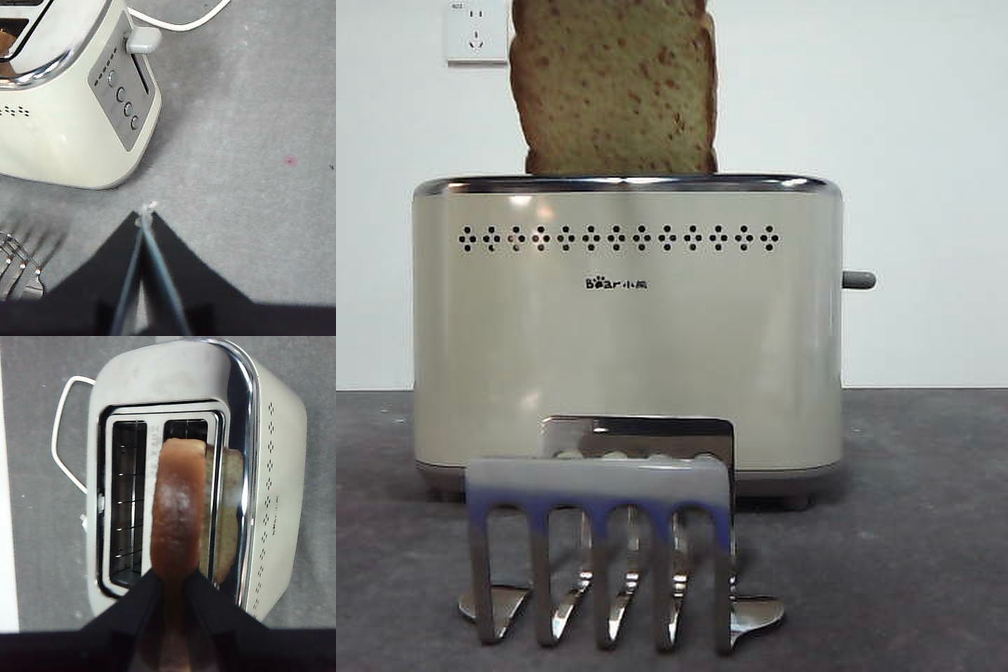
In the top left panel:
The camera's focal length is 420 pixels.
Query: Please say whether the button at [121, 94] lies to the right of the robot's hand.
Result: no
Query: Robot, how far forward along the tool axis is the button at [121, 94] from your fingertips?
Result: 24.9 cm
